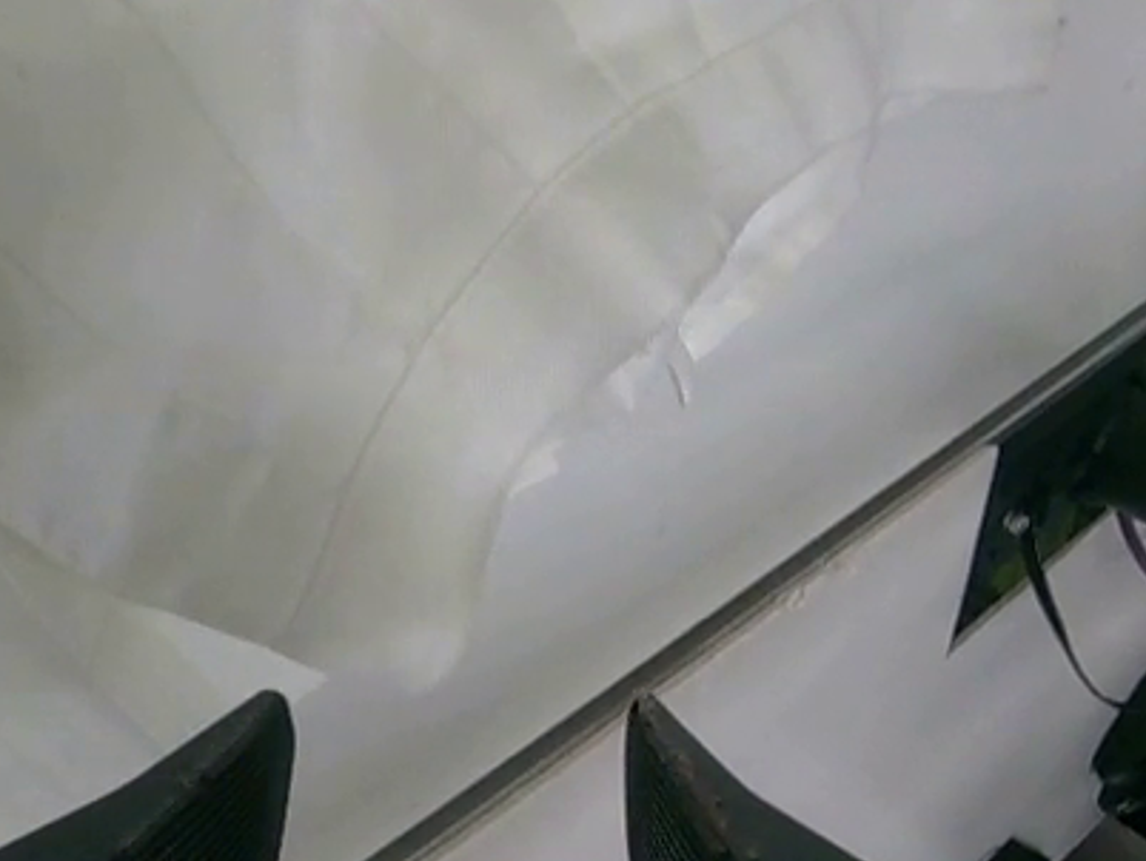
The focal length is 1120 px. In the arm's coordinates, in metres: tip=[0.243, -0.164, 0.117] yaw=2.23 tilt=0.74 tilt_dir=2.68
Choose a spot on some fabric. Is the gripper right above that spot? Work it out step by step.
Fabric: at (215, 223)
Where the gripper would land: (121, 431)
Error right in the picture ≈ 0.025 m
Error up in the picture ≈ 0.037 m
Picture right, in the arm's axes = (cos(yaw), sin(yaw)) = (cos(2.23), sin(2.23)) = (-0.612, 0.790)
Picture up, in the arm's axes = (-sin(yaw), cos(yaw)) = (-0.790, -0.612)
Move = error right × picture right + error up × picture up = 0.025 × (-0.612, 0.790) + 0.037 × (-0.790, -0.612) = (-0.045, -0.003) m
Target = tip + move = (0.243, -0.164) + (-0.045, -0.003) = (0.198, -0.167) m
Length of the move = √((-0.045)² + (-0.003)²) = 0.045 m
Lined up (within 0.02 m)? 0.045 ≥ 0.02, so no
